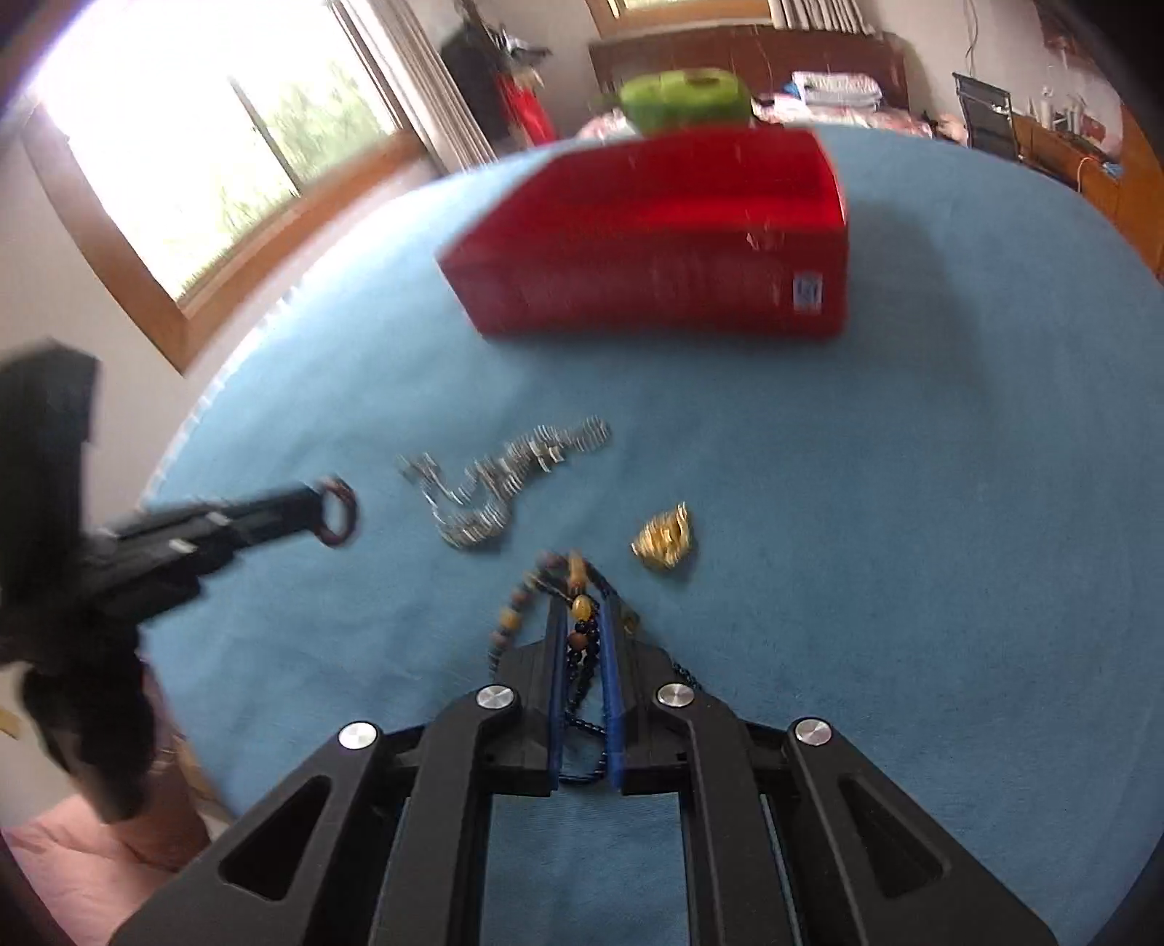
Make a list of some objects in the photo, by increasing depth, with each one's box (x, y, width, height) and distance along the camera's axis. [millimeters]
gold ornament: [631, 503, 62, 67]; 171 mm
red box: [439, 127, 409, 209]; 173 mm
silver chain: [399, 416, 211, 133]; 214 mm

